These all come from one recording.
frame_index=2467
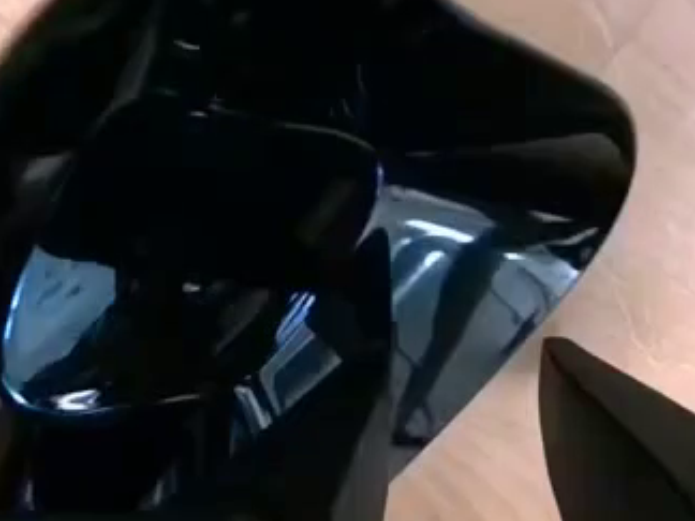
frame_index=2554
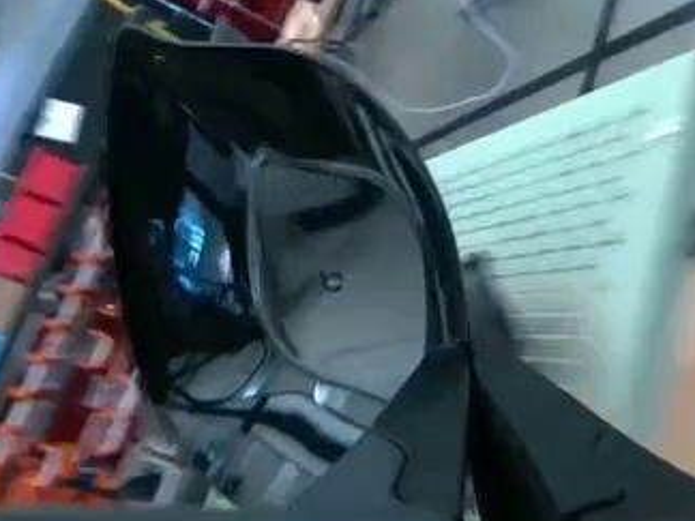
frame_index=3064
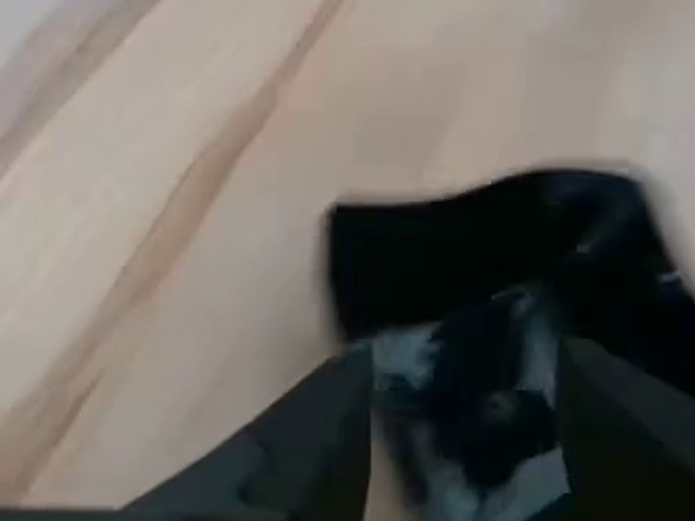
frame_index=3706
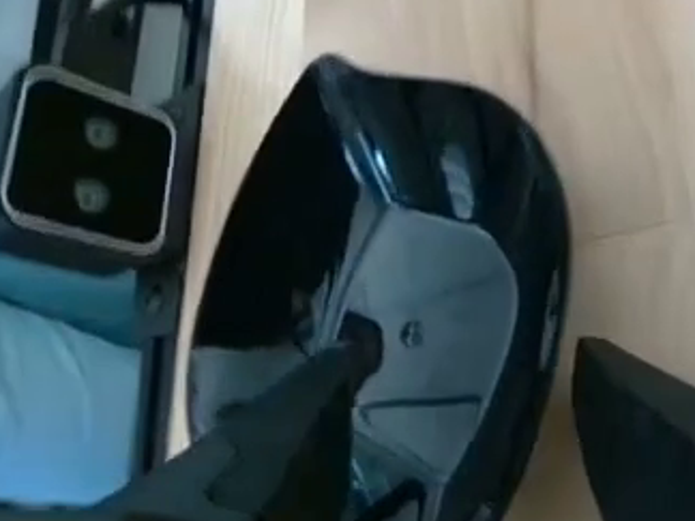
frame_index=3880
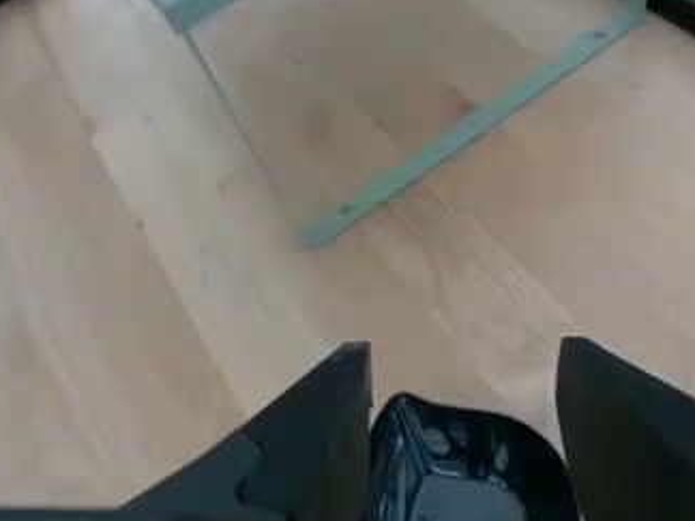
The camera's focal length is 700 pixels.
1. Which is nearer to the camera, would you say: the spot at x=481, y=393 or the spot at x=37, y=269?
spot at x=481, y=393
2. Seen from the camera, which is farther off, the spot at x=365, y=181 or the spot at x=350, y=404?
spot at x=365, y=181
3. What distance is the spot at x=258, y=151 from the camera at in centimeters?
40.3
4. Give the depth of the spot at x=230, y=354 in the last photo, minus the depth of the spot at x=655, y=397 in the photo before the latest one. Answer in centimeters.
25.7
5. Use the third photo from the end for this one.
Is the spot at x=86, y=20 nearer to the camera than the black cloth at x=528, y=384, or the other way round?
black cloth at x=528, y=384
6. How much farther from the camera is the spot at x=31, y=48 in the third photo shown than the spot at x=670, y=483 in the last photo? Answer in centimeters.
12.4
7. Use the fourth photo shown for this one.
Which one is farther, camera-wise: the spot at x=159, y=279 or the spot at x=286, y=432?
spot at x=159, y=279
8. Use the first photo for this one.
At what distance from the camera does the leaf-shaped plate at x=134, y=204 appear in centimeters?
9.3
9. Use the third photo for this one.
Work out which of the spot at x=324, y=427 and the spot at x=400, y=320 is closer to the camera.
spot at x=324, y=427
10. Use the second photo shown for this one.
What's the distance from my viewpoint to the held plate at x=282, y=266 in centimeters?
14.3
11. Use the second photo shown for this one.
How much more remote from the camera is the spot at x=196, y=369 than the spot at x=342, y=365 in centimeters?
2.1
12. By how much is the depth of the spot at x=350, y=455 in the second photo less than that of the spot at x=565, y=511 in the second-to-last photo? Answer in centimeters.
3.4
